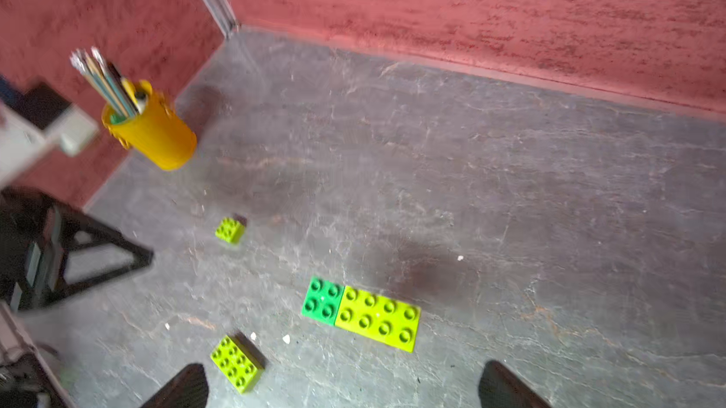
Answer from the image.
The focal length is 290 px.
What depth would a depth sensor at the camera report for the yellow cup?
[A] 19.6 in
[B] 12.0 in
A

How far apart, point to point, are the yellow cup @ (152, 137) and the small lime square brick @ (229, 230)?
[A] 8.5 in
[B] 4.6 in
A

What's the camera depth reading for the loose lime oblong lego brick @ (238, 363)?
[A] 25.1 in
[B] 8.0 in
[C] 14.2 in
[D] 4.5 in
C

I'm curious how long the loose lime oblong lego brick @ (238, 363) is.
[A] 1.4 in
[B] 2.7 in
B

